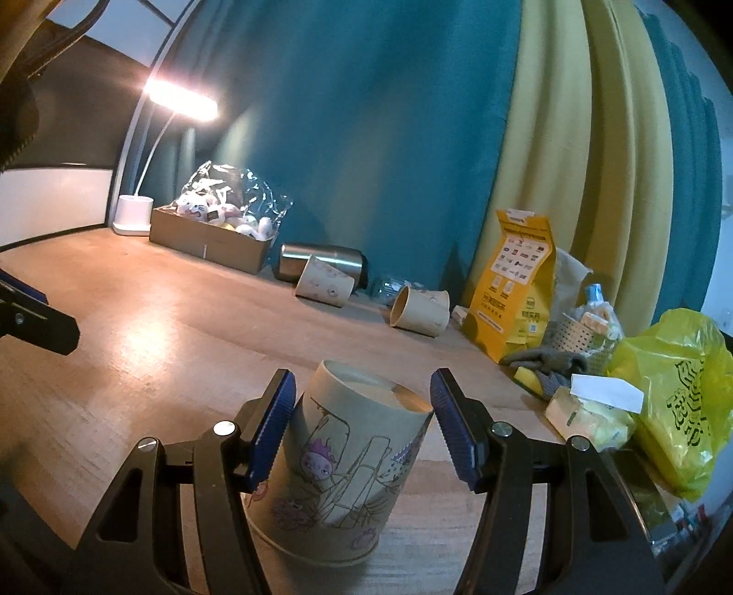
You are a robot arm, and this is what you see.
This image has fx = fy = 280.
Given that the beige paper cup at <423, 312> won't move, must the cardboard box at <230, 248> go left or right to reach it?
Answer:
right
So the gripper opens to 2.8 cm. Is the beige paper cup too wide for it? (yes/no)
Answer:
yes
